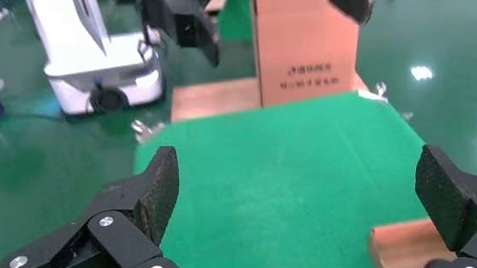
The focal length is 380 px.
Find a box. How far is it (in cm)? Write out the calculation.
Location: (307, 33)
Edge pixels: (255, 46), (357, 39)
Span in the image = √((357 − 255)² + (46 − 39)²) = 102 px
Real span ≈ 38.3 cm
Distance from the camera = focal length × real span ÷ span in the image = 380 × 38.3 ÷ 102 = 142.7 cm
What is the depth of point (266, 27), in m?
1.365
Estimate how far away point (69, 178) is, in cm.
167.5
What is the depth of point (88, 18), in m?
1.859
